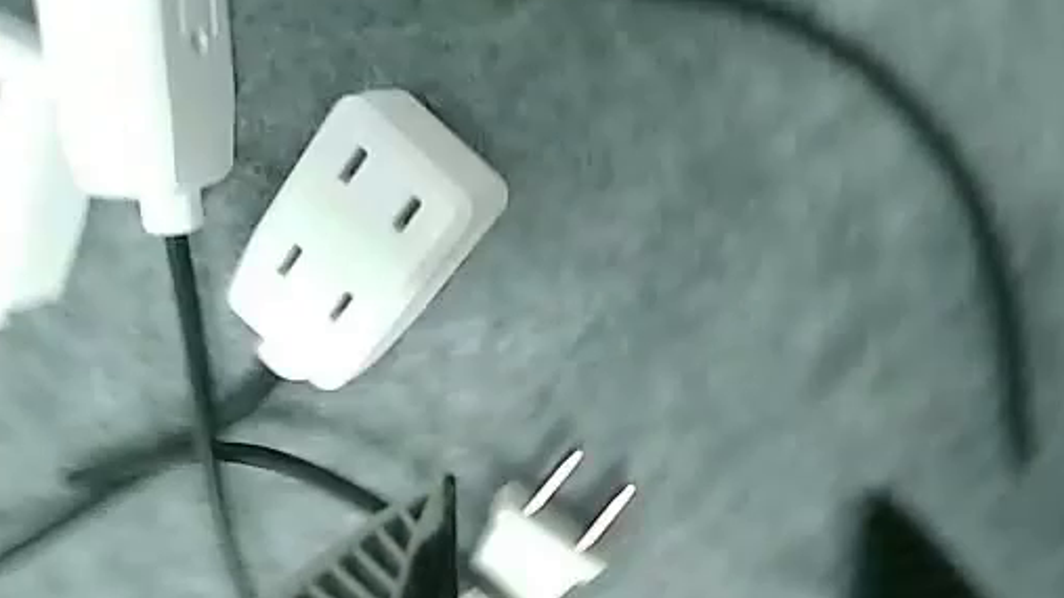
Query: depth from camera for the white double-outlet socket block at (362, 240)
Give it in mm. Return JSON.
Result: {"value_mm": 151}
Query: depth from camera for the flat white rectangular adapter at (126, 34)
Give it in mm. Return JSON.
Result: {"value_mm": 148}
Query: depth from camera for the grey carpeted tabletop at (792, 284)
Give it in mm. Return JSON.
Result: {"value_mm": 158}
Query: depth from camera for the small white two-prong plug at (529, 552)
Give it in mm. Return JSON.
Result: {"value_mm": 177}
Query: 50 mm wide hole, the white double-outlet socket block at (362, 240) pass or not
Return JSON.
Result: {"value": true}
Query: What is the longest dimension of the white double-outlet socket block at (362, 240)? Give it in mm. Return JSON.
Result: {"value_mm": 51}
